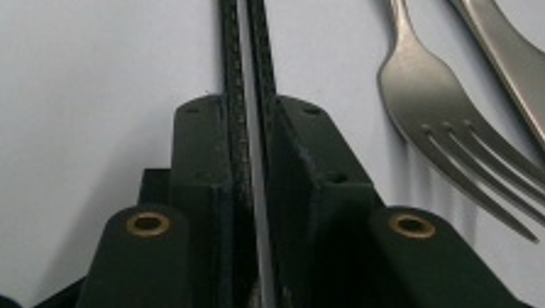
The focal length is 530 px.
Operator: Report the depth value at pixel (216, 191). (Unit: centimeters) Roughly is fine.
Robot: It's about 7cm away.
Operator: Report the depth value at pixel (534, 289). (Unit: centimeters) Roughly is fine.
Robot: It's about 13cm away.
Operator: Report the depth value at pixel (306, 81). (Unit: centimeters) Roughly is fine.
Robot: It's about 14cm away.
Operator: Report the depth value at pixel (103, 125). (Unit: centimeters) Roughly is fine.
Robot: It's about 12cm away.
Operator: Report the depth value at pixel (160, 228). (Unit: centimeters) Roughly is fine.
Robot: It's about 7cm away.
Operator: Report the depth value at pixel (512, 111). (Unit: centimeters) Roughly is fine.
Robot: It's about 15cm away.
